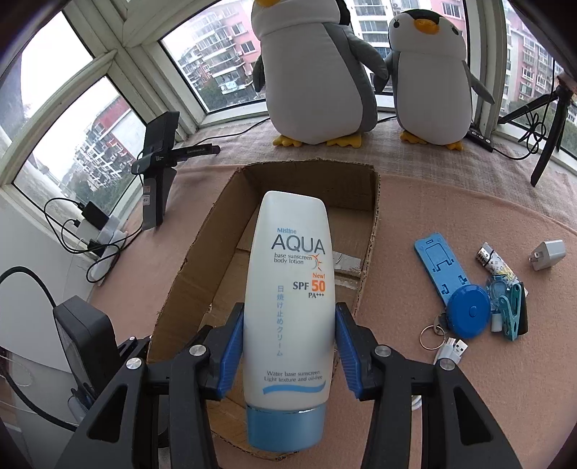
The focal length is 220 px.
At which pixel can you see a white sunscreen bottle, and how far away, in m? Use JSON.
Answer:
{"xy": [289, 289], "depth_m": 0.104}

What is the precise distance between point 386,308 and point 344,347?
119 millimetres

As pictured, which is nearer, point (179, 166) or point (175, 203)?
point (175, 203)

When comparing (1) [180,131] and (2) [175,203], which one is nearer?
(2) [175,203]

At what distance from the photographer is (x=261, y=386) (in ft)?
0.293

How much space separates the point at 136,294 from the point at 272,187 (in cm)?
28.2

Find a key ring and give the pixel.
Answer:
(431, 337)

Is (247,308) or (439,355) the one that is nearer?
(247,308)

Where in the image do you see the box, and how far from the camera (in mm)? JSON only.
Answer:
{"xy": [202, 260], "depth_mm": 228}

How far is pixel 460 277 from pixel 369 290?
0.097 meters

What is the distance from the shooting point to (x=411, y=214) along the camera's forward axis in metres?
0.223

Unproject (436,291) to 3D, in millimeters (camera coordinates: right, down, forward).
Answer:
(142, 40, 178)

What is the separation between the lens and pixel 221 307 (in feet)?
0.789

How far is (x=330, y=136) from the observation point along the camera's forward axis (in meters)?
0.306

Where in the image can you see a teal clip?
[512, 310]

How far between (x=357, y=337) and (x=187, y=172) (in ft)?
1.510

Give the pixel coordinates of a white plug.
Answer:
(548,254)

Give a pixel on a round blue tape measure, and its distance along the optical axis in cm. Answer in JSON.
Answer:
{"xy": [469, 314], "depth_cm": 14.2}

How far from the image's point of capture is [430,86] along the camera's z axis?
181 millimetres

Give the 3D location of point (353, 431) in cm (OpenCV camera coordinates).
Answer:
(5.7, 16.1, 14.3)

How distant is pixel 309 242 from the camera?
0.375 ft

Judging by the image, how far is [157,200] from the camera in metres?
0.348

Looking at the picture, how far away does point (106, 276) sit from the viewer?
369mm
